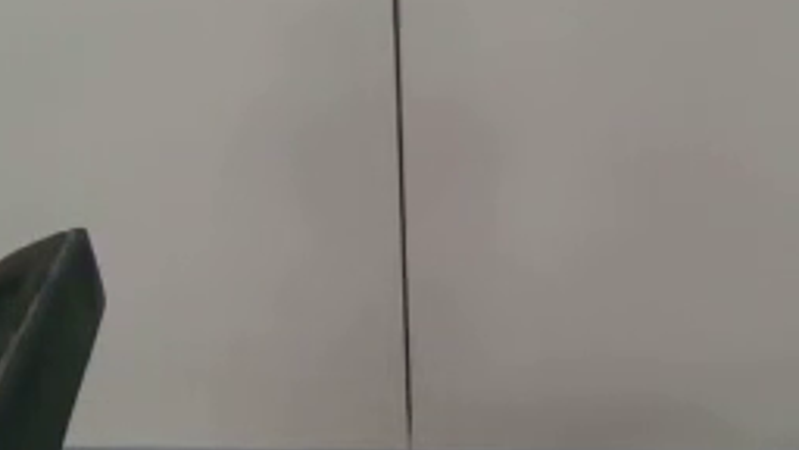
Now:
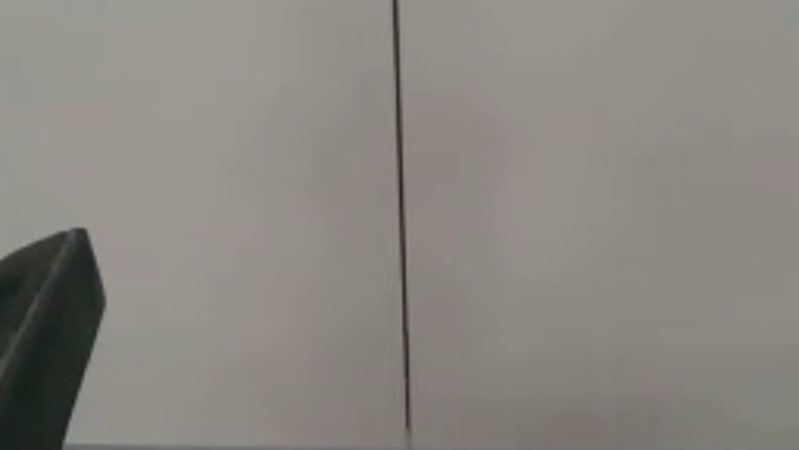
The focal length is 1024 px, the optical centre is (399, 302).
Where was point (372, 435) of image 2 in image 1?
[373, 437]
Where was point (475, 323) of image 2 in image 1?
[475, 325]
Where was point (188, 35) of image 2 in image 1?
[189, 39]
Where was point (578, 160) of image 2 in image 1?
[578, 163]
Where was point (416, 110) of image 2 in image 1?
[416, 113]
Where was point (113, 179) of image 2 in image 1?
[114, 182]
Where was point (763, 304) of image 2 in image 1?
[762, 306]
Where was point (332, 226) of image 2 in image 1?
[332, 228]
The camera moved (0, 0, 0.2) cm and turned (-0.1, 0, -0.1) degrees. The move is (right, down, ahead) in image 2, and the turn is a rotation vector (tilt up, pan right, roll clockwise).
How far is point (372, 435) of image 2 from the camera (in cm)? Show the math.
In image 1: (373, 437)
Lens distortion: small
Without the rotation = (373, 437) rotated by (0.1, 0, 0.1) degrees = (373, 435)
Shift in x = 373 - 372 = 1 px, too small to triangulate
Estimated depth ~ 75.4 cm
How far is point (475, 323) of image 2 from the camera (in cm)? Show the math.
In image 1: (475, 325)
Lens distortion: small
Without the rotation = (475, 325) rotated by (0.1, 0, 0.1) degrees = (475, 323)
Shift in x = 475 - 475 = 0 px, too small to triangulate
Estimated depth ~ 67.5 cm
